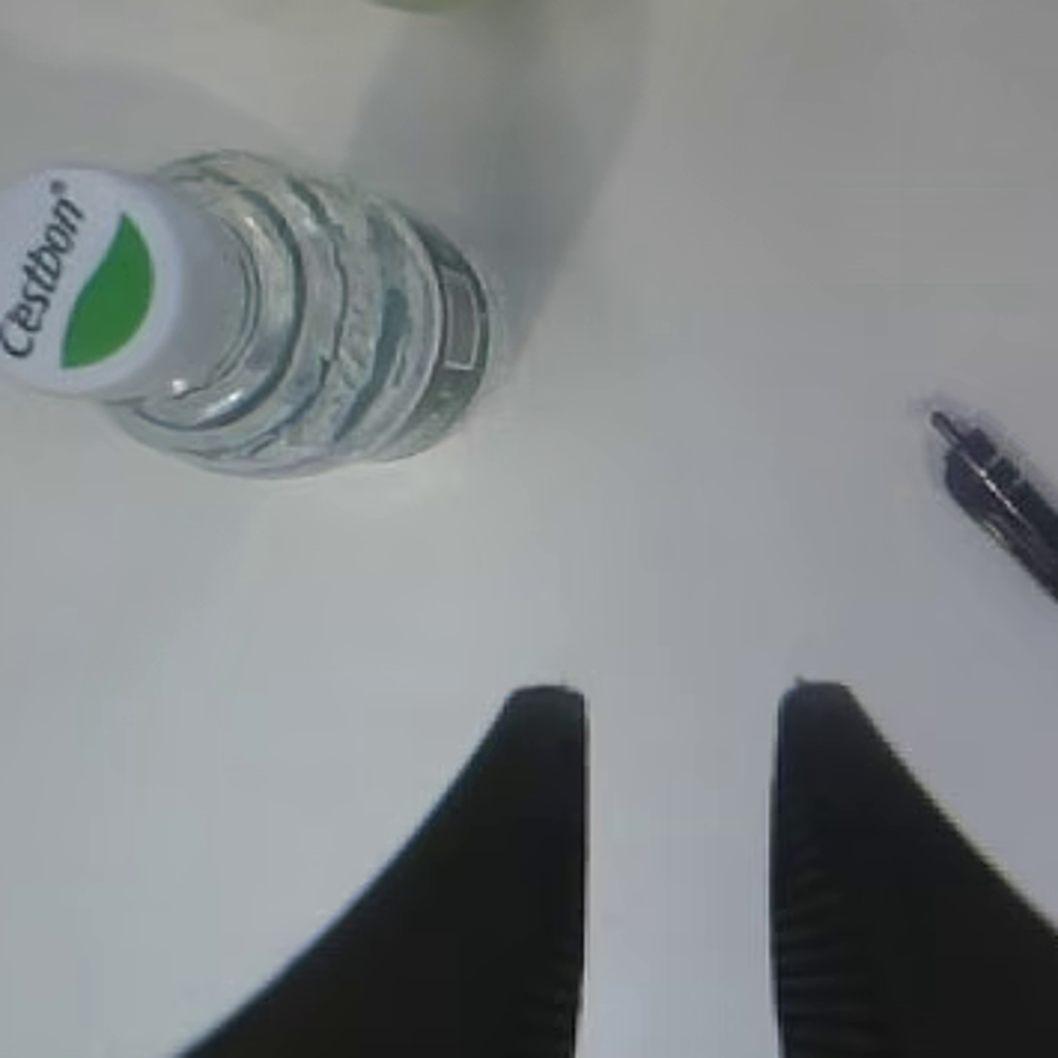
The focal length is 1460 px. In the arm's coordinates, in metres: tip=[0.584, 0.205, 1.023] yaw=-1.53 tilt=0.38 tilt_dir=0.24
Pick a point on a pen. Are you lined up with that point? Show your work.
Pen: at (990, 487)
Where the gripper would land: (740, 542)
Gap right in the image ≈ 0.061 m
Gap up in the image ≈ 0.016 m
Image right, in the arm's axes = (cos(yaw), sin(yaw)) = (cos(-1.53), sin(-1.53)) = (0.041, -0.999)
Image up, in the arm's axes = (-sin(yaw), cos(yaw)) = (0.999, 0.041)
Move = gap right × image right + gap up × image up = 0.061 × (0.041, -0.999) + 0.016 × (0.999, 0.041) = (0.018, -0.060) m
Target = tip + move = (0.584, 0.205) + (0.018, -0.060) = (0.602, 0.145) m
Length of the move = √(0.018² + (-0.060)²) = 0.063 m
Lined up (within 0.02 m)? 0.063 ≥ 0.02, so no
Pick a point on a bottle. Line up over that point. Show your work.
Bottle: at (269, 320)
Where the gripper would land: (740, 542)
Gap right in the image ≈ -0.068 m
Gap up in the image ≈ 0.045 m
Image right, in the arm's axes = (cos(yaw), sin(yaw)) = (cos(-1.53), sin(-1.53)) = (0.041, -0.999)
Image up, in the arm's axes = (-sin(yaw), cos(yaw)) = (0.999, 0.041)
Move = gap right × image right + gap up × image up = -0.068 × (0.041, -0.999) + 0.045 × (0.999, 0.041) = (0.042, 0.070) m
Target = tip + move = (0.584, 0.205) + (0.042, 0.070) = (0.626, 0.275) m
Length of the move = √(0.042² + 0.070²) = 0.082 m
Lined up before moving (within 0.02 m)? 0.082 ≥ 0.02, so no
